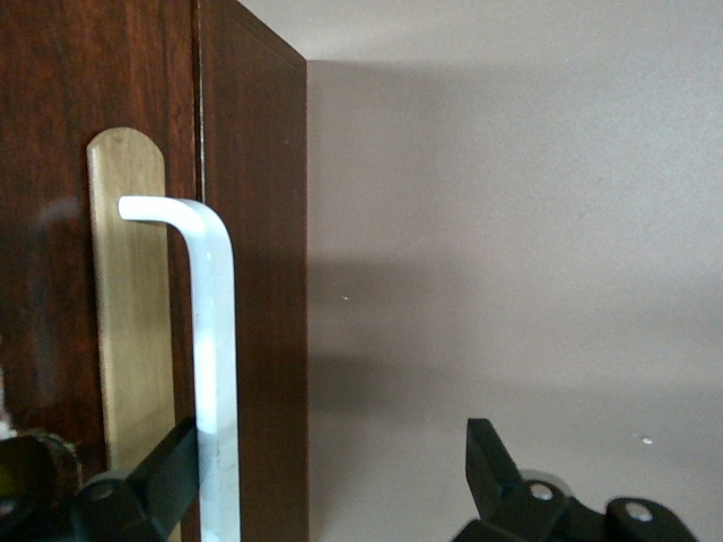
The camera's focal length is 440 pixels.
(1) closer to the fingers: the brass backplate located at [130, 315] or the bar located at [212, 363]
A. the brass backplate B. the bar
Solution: B
